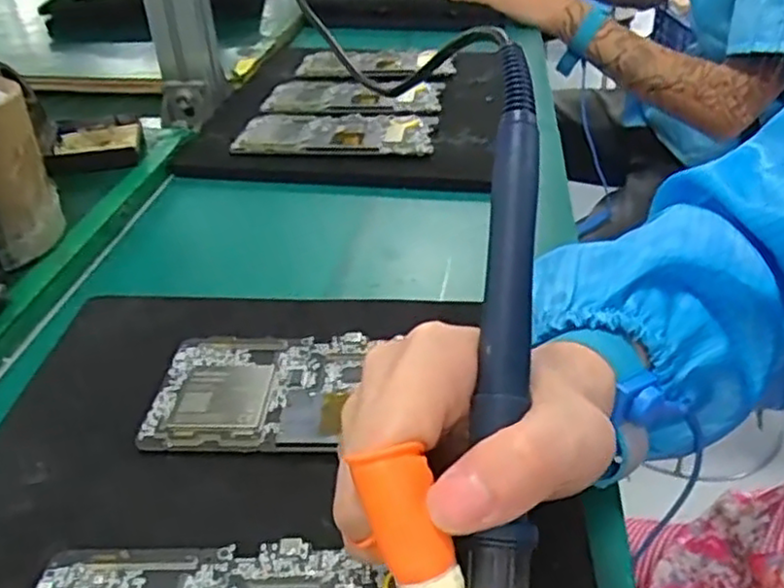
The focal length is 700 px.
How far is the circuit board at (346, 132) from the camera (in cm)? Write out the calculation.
Endpoints: (237, 136), (433, 138)
Physical size: about 15.6 cm
Apparent size = sqrt((433 - 237)^2 + (138 - 136)^2) = 196 px
Distance = focal length * physical size / apparent size = 700 * 15.6 / 196 = 55.7 cm
